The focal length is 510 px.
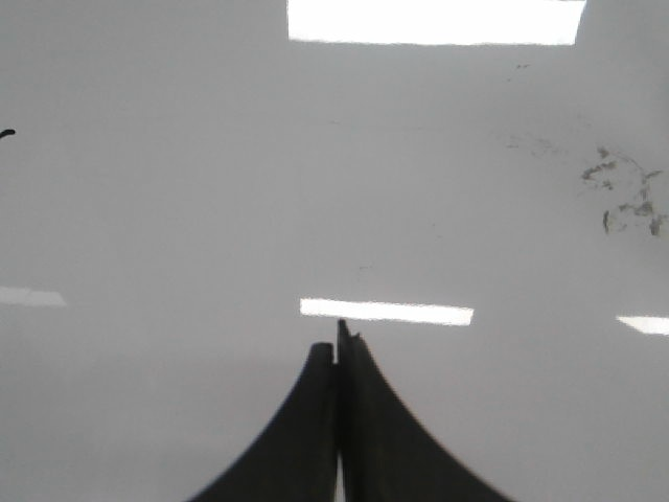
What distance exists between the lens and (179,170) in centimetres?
34.6

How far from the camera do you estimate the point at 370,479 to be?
66 mm

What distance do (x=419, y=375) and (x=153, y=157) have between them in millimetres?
225

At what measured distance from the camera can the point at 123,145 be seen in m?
0.349

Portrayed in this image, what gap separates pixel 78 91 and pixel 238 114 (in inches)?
4.40

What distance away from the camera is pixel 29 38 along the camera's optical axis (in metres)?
0.364

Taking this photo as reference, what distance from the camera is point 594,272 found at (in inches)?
12.95

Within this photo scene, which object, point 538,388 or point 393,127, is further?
point 393,127

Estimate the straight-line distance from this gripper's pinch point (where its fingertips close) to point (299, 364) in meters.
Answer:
0.212

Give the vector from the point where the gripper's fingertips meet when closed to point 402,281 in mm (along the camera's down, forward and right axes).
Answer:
(-4, 214, 43)

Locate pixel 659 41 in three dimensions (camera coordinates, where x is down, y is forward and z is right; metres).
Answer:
(-0.134, 0.352, 0.223)

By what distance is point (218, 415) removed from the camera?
1.039 feet

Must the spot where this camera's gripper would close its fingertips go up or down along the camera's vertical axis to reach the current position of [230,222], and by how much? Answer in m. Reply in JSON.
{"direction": "up", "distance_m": 0.043}

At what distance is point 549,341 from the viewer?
0.322 metres

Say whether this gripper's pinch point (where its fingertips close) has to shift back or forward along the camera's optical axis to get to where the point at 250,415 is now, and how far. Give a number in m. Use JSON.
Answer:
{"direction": "forward", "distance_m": 0.200}

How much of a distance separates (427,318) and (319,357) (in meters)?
0.232

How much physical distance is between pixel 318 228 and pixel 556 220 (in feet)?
0.507

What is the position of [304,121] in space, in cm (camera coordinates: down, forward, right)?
(-7.9, 34.9, -1.8)

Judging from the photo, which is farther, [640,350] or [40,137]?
[40,137]

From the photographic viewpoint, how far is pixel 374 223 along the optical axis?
0.337m

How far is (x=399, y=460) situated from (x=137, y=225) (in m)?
0.305

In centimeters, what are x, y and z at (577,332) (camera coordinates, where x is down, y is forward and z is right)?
(5.8, 32.2, 15.3)

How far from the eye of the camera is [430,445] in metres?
0.074

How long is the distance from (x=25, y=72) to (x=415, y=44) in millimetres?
270
